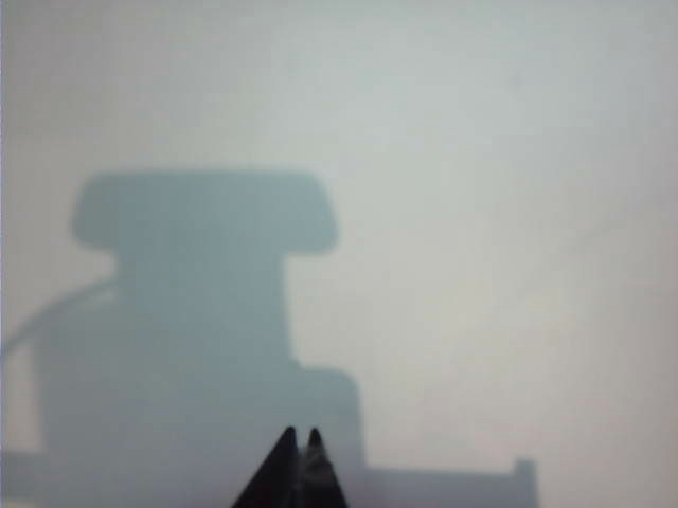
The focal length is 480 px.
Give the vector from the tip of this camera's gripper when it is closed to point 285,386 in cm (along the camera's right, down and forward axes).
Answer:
(-1.1, 0.5, 6.1)

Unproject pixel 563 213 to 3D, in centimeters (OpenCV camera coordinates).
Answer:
(6.7, -1.3, 15.1)

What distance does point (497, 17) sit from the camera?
0.508 feet

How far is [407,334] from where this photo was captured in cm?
15.3

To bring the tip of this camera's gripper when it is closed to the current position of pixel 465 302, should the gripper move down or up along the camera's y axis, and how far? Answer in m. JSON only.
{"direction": "up", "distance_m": 0.023}

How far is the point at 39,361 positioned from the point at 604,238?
18.9cm

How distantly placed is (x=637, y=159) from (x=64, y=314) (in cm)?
19.3

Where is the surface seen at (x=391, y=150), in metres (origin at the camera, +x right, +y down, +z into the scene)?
(0.014, -0.034, 0.156)

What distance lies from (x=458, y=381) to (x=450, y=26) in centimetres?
11.4

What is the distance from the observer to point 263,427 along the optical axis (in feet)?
0.512

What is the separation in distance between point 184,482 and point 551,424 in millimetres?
118

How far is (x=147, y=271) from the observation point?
0.162 m

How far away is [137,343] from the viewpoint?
161mm

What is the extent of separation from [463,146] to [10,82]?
0.159m

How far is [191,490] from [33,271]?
0.092 metres

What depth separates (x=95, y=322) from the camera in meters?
0.163

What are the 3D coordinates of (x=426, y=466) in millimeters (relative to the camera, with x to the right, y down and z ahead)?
(24, 66, 151)

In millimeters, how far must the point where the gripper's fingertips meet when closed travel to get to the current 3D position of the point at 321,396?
60

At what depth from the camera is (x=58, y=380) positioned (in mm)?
163

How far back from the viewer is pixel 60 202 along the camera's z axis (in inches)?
6.54

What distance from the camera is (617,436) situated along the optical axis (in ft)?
0.478

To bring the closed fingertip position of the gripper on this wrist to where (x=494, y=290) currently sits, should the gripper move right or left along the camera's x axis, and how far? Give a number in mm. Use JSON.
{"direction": "right", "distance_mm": 55}
